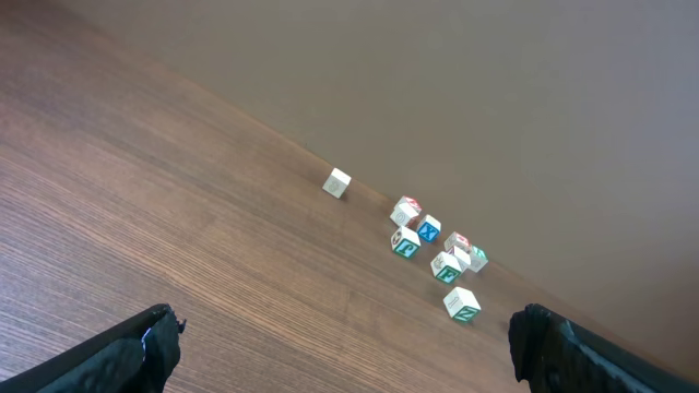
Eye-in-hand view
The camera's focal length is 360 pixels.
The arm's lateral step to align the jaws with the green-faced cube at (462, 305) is 142 mm right.
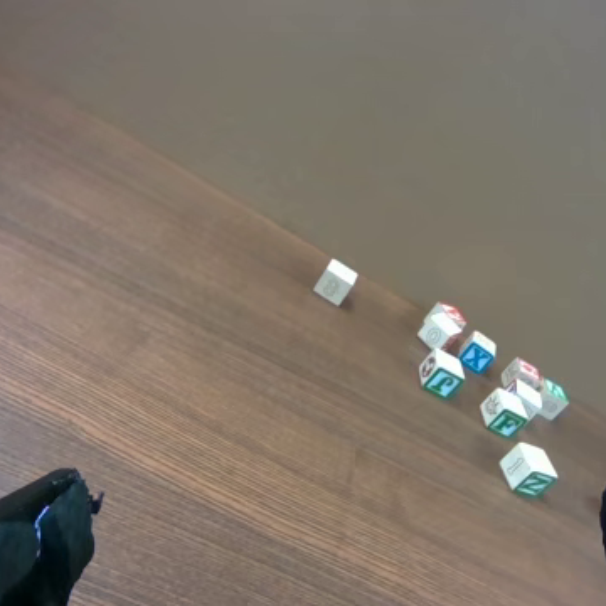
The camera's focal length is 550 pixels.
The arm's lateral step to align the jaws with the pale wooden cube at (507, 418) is 141 mm right.
